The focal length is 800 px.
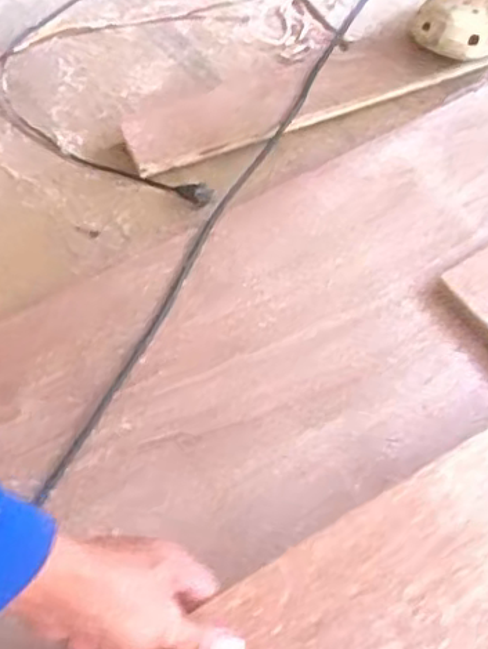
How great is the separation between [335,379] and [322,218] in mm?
183

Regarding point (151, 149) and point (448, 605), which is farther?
point (151, 149)

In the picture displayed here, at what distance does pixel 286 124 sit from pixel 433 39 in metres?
0.187

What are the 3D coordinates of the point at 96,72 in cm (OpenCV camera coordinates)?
(-17.9, -30.6, 96.5)

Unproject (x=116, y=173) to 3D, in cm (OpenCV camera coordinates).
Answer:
(-13.9, -16.6, 87.6)

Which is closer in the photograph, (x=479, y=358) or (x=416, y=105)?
(x=479, y=358)

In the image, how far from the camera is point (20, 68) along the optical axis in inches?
38.46

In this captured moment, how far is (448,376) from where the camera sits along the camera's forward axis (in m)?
0.689

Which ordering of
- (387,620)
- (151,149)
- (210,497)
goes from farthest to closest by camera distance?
(151,149) > (210,497) > (387,620)

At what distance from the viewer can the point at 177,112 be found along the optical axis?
0.903 m

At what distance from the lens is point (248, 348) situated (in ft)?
2.388

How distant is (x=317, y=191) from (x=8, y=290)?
328 mm

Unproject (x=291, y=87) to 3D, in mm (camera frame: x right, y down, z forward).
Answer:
(55, -275, 918)

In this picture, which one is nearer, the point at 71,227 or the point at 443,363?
the point at 443,363

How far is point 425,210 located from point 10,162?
1.520ft

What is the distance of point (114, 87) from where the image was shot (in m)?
0.949

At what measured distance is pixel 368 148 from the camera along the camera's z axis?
84.9 cm

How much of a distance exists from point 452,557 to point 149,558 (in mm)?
215

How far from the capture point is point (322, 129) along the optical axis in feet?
2.914

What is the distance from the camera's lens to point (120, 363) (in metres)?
0.735

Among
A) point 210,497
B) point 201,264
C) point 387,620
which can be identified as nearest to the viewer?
point 387,620

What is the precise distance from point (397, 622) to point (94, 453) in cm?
28.7

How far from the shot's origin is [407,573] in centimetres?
54.9
